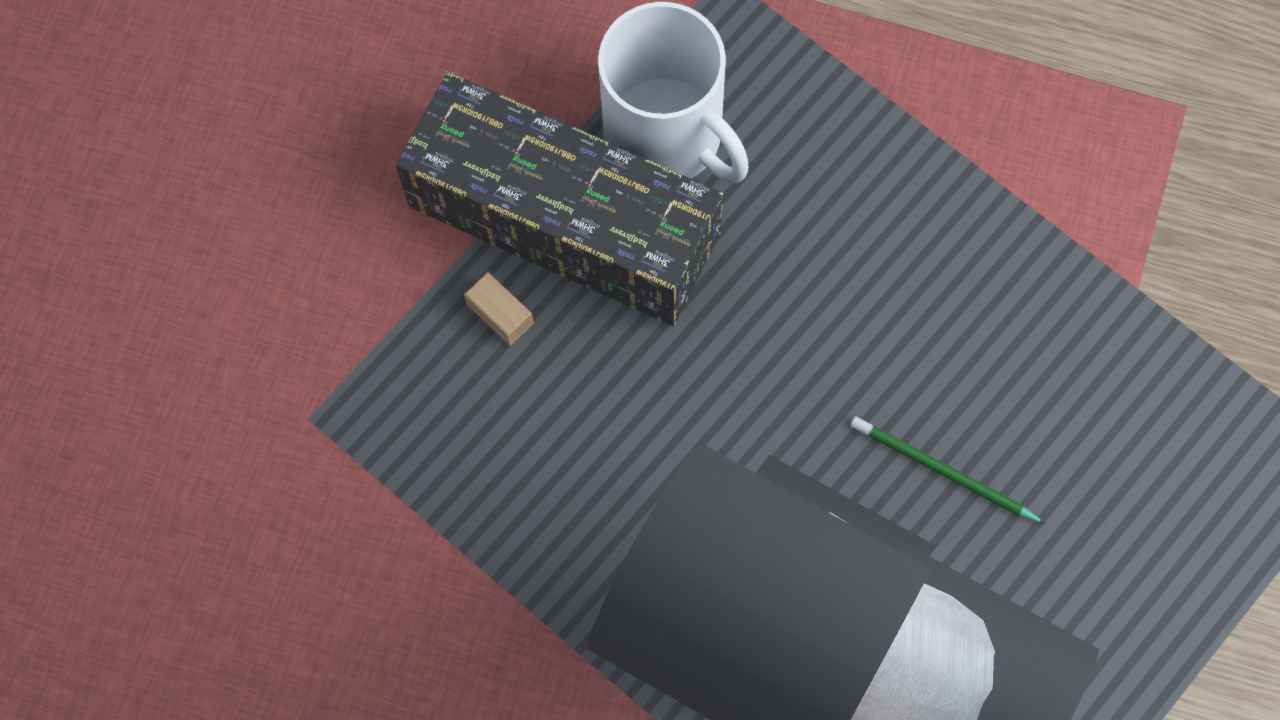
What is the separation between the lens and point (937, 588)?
0.955 m

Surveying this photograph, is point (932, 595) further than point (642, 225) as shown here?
No

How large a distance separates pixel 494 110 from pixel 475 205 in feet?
0.204

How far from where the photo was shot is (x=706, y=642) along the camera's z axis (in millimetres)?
798

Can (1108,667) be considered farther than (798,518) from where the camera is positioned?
Yes

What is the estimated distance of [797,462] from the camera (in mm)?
1342

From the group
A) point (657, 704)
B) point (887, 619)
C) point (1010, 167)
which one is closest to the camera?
point (887, 619)

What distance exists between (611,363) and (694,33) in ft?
0.711

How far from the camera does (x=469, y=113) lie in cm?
133.4

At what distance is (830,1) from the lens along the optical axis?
2468mm

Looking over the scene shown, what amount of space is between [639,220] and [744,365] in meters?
0.123

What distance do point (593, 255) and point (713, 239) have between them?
0.097 metres

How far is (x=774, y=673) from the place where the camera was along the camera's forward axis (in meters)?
0.793

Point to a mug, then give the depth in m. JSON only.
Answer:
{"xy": [666, 79], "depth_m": 1.415}

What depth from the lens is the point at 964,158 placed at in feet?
4.595

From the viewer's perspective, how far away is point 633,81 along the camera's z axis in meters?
1.407

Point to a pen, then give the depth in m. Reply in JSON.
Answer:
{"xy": [943, 469], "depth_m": 1.332}

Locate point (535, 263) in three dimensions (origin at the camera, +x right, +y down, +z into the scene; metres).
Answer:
(-0.068, -0.063, 1.381)

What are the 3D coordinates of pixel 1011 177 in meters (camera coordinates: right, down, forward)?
(0.245, -0.120, 1.397)
